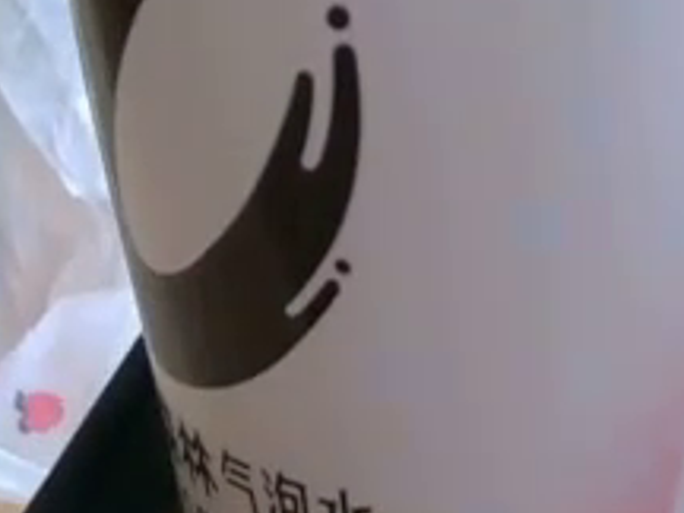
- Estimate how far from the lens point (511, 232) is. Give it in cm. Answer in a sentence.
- From the look of it, point (511, 232) is 6.1 cm from the camera.
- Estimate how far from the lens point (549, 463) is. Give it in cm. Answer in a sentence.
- From the look of it, point (549, 463) is 6.7 cm from the camera.
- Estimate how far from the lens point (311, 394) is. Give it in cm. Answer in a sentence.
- From the look of it, point (311, 394) is 7.0 cm from the camera.
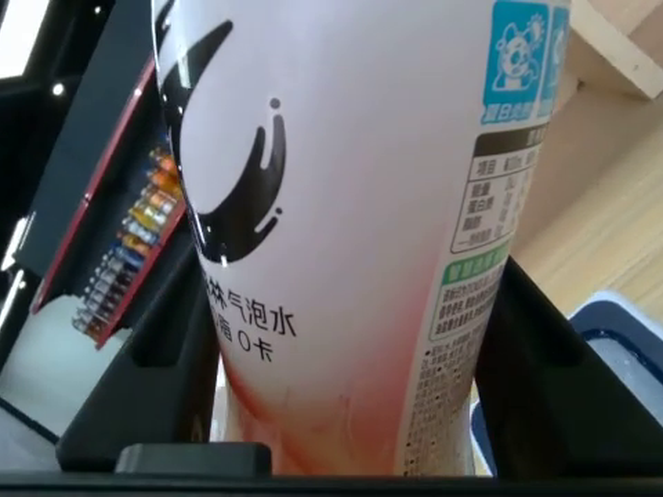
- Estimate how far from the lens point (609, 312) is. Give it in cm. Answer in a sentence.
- From the look of it, point (609, 312) is 19.9 cm from the camera.
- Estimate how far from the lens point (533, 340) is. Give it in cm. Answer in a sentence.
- From the look of it, point (533, 340) is 8.6 cm from the camera.
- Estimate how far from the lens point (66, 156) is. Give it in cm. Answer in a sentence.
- From the look of it, point (66, 156) is 197.5 cm from the camera.
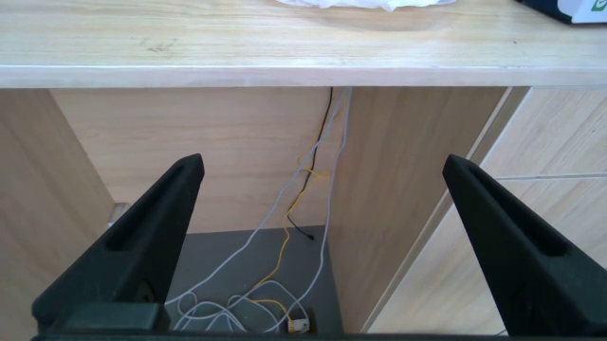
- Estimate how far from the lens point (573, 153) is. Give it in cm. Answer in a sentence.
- From the look of it, point (573, 153) is 40.1 cm from the camera.
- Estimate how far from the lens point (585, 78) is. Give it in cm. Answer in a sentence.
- From the look of it, point (585, 78) is 30.3 cm from the camera.
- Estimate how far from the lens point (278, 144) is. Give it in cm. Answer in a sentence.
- From the look of it, point (278, 144) is 93.2 cm from the camera.
